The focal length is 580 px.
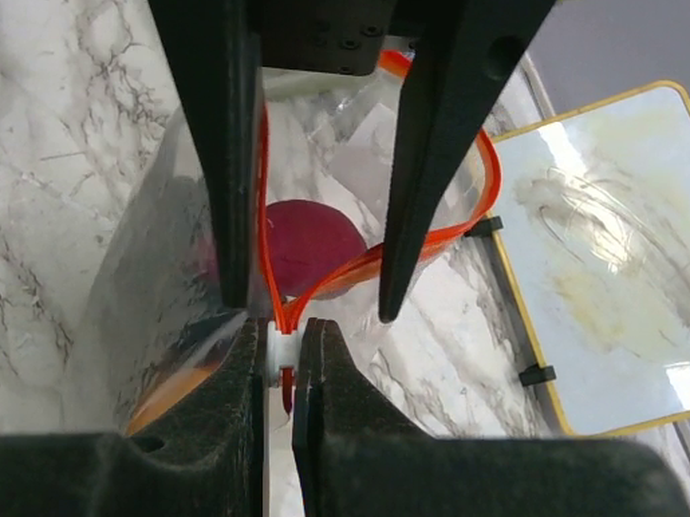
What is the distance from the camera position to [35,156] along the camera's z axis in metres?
0.38

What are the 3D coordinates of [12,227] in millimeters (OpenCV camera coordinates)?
(-212, -20, 360)

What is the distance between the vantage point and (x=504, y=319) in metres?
0.57

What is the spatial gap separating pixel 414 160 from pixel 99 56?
376 millimetres

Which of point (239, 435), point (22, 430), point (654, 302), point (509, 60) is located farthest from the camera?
point (654, 302)

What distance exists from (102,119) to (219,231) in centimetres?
32.1

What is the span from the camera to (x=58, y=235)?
1.224ft

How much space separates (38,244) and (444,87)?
325 millimetres

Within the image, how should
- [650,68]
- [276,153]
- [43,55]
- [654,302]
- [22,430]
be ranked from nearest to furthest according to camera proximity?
1. [22,430]
2. [43,55]
3. [276,153]
4. [654,302]
5. [650,68]

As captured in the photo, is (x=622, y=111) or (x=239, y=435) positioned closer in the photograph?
(x=239, y=435)

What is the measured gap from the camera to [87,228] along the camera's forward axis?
1.266 feet

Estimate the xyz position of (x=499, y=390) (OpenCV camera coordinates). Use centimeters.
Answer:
(14.0, 12.1, 53.8)

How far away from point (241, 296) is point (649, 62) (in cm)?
65.9

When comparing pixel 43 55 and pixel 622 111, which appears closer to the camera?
pixel 43 55

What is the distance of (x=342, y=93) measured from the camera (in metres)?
0.56

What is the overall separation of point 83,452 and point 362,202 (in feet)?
1.63

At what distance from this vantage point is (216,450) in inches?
2.63

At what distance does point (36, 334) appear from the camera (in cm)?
34.8

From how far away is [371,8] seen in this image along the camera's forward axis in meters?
0.15

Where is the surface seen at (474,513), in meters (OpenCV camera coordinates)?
(0.007, 0.014, 0.031)

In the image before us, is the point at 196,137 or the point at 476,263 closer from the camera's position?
the point at 196,137

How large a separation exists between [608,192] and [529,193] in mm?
71

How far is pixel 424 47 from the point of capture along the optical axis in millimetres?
141
